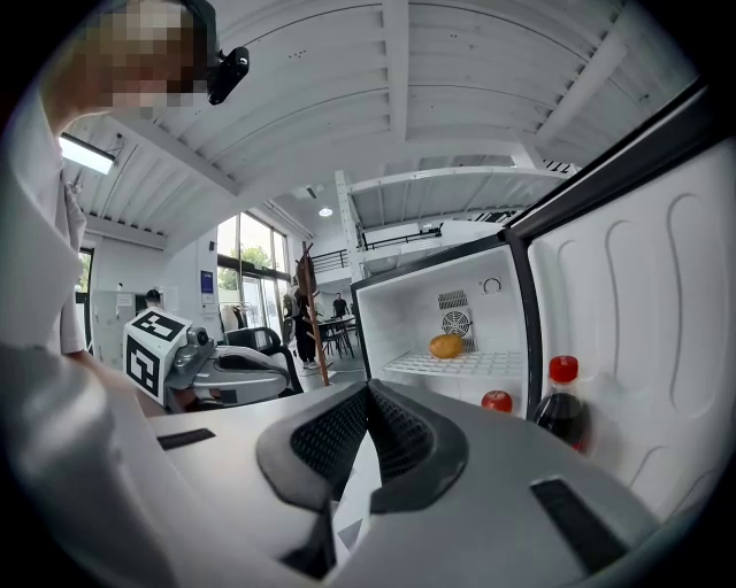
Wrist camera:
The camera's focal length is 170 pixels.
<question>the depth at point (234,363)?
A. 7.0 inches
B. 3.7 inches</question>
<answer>A.</answer>
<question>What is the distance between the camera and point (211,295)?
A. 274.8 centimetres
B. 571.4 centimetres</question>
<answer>A.</answer>
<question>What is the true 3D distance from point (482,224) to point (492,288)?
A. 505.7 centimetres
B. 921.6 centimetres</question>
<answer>A.</answer>
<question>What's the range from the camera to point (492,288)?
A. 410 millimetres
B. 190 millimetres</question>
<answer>A.</answer>
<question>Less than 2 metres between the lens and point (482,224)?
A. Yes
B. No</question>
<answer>B.</answer>
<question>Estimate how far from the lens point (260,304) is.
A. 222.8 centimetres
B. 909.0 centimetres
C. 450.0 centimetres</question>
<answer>C.</answer>
